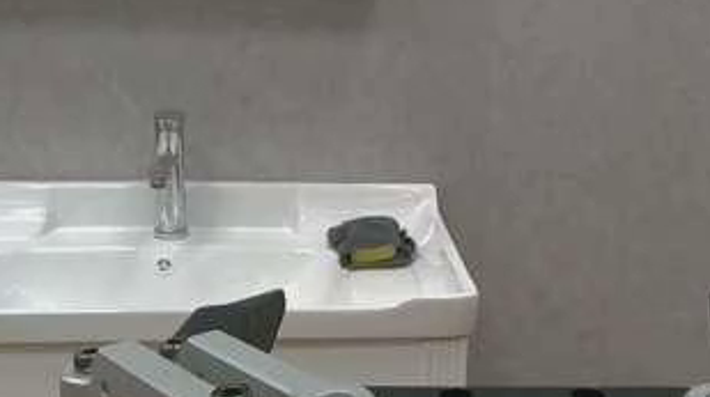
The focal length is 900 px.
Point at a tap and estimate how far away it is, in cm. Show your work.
Position in the image: (168, 170)
Opposite edges: (165, 113), (170, 239)
Apparent size = sqrt((170 - 165)^2 + (239 - 113)^2) = 126 px
Real size ≈ 18.4 cm
Distance = focal length * real size / apparent size = 900 * 18.4 / 126 = 131.4 cm
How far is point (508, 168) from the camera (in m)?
1.399
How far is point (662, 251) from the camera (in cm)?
144.6
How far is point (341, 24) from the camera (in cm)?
134.0
